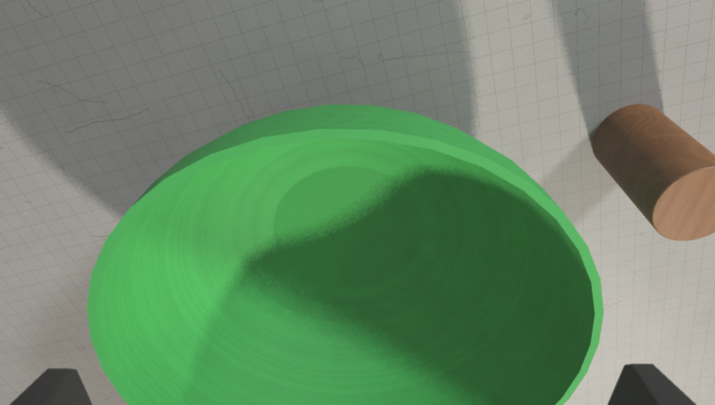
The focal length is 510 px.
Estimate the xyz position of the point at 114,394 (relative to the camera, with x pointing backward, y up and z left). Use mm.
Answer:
(-324, -121, 154)

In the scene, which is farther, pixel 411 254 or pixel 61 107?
pixel 411 254

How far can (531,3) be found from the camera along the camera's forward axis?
196 mm

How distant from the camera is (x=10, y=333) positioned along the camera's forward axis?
293mm

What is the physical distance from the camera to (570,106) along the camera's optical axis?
0.719ft

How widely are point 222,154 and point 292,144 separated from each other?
0.240ft

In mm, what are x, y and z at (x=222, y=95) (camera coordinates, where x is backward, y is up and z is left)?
(-215, 45, 57)

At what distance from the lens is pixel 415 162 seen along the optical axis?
0.22 m

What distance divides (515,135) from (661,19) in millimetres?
69

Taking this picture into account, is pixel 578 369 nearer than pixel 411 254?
Yes

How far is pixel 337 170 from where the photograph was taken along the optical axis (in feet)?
0.76

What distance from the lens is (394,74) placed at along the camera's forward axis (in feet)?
0.69

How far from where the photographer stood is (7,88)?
0.21 metres

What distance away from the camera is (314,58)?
8.14 inches

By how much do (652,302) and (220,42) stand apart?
10.26 inches

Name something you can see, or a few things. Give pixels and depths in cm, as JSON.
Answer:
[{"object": "bowl", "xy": [345, 272], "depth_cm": 26.4}, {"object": "cylinder", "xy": [659, 170], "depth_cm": 18.3}]

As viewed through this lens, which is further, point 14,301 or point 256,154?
point 14,301
